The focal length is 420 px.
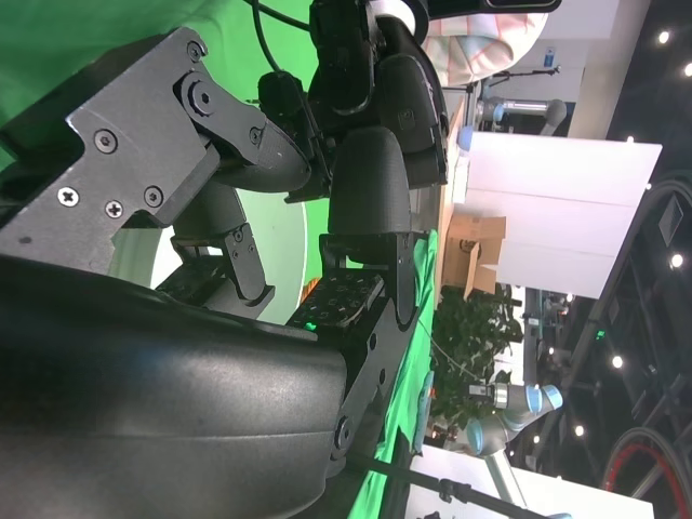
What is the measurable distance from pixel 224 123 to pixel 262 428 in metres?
0.080

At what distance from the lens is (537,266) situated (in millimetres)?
2596

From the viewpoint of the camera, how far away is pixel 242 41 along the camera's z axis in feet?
1.300

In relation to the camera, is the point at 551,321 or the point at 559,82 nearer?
the point at 559,82

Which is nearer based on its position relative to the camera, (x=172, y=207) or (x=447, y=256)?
(x=172, y=207)

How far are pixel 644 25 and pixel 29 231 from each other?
5404 mm

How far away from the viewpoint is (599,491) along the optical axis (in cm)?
174.9

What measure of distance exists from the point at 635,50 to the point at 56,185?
5401mm

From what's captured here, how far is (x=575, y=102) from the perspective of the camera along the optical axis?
443.9cm

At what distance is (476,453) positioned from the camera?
154.9 cm

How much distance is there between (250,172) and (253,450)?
0.088 meters

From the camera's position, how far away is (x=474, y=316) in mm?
4228

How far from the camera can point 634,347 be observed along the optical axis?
443.4cm

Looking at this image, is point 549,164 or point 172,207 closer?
point 172,207

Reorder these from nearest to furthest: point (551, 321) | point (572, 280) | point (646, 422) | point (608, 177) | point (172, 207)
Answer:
point (172, 207)
point (608, 177)
point (572, 280)
point (646, 422)
point (551, 321)

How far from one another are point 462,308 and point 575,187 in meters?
2.104

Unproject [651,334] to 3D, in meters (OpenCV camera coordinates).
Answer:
(3.018, 0.769, 4.183)

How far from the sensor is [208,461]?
0.226 ft

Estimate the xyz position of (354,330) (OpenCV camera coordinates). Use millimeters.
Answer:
(1, 21, 123)

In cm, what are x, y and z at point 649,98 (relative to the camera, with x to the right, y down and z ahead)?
(306.4, -164.0, 427.6)

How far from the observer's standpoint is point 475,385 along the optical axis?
1.255 m

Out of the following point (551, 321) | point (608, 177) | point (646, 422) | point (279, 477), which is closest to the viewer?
point (279, 477)

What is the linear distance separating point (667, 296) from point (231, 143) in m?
4.995
